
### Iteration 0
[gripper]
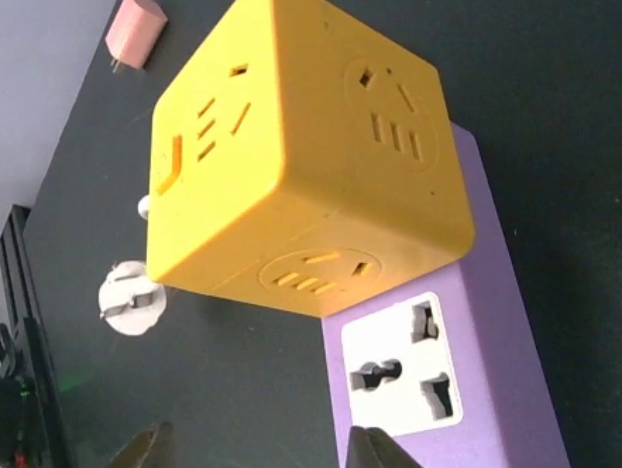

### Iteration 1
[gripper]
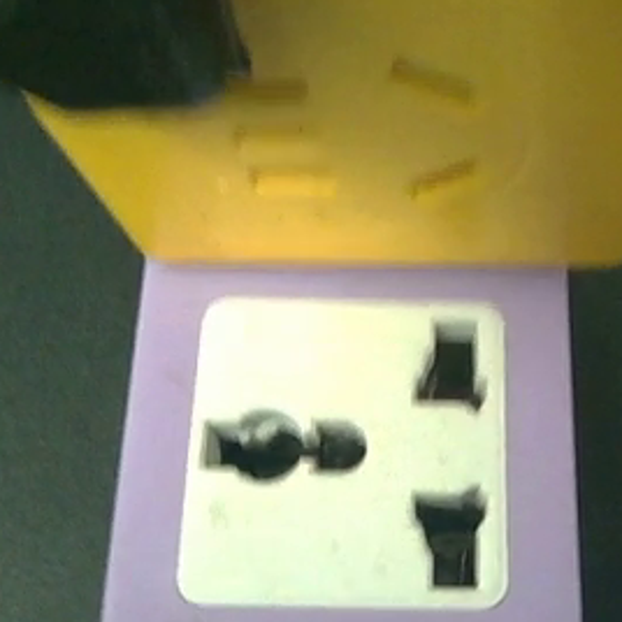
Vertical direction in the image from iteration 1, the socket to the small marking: up.
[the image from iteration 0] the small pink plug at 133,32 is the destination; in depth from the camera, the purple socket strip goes farther
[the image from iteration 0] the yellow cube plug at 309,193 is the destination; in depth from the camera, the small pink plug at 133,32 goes closer
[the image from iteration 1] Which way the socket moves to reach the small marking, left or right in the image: right.
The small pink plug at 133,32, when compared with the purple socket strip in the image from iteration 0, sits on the left.
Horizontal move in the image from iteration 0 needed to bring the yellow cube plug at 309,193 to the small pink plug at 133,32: left.
